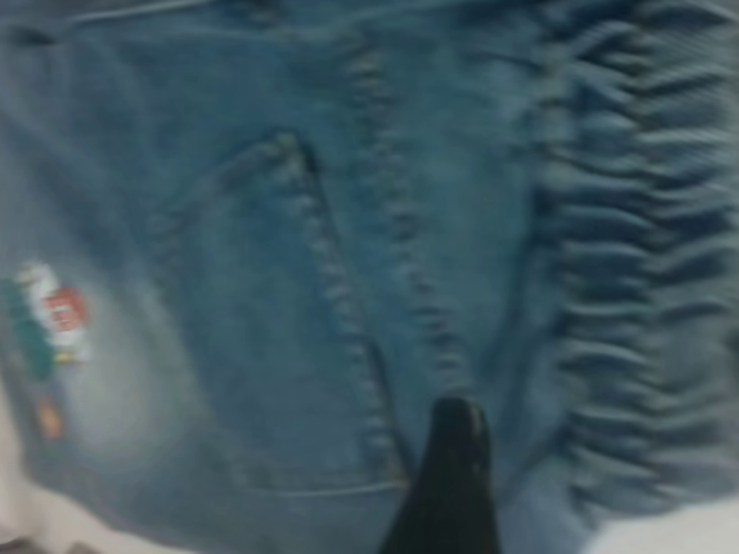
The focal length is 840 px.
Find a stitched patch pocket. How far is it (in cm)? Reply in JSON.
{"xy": [253, 276], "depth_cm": 29.4}
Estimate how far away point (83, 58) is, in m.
0.319
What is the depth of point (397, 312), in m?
0.246
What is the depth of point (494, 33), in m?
0.192
